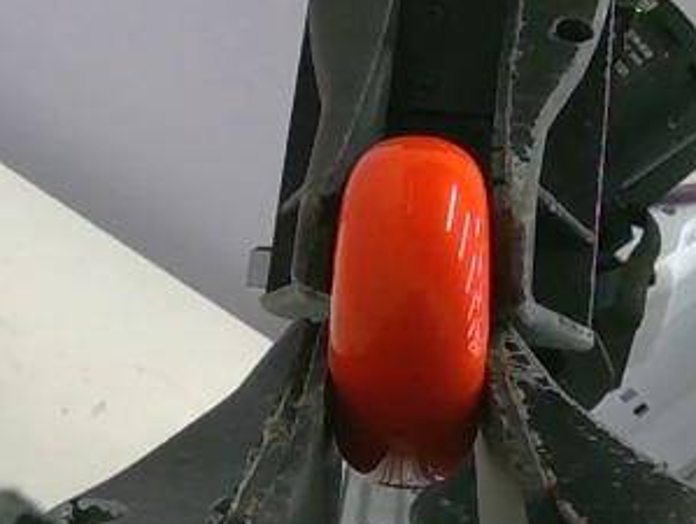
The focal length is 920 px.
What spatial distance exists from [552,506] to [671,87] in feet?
0.773

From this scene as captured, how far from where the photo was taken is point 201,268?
2.550 ft

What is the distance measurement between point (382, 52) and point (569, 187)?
5.2cm

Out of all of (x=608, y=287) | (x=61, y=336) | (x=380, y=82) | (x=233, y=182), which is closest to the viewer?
(x=380, y=82)

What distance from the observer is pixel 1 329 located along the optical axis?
1.850ft

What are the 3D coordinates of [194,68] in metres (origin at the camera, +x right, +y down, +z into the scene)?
(-0.120, -0.153, 0.724)

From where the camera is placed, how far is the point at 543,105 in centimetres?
15.7

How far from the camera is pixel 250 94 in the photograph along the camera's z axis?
72.9 cm

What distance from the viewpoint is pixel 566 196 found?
0.196m

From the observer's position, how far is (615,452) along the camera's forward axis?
0.089m

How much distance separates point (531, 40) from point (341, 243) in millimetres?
84

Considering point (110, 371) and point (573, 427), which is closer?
point (573, 427)

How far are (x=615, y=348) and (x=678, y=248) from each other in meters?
0.048

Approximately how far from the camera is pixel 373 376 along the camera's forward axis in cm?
11.2

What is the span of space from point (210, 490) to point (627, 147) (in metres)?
0.235

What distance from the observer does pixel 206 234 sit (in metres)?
0.768

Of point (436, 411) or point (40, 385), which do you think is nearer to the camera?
point (436, 411)

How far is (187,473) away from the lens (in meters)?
0.085

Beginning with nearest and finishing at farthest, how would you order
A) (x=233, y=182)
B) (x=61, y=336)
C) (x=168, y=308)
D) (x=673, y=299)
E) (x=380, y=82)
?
(x=380, y=82), (x=673, y=299), (x=61, y=336), (x=168, y=308), (x=233, y=182)

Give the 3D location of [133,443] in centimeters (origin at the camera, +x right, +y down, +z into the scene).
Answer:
(-12.5, 10.6, 54.8)

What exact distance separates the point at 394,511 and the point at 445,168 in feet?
1.881

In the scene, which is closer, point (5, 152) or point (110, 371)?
point (110, 371)

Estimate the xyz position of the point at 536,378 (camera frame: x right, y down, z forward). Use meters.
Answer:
(0.024, 0.014, 0.113)
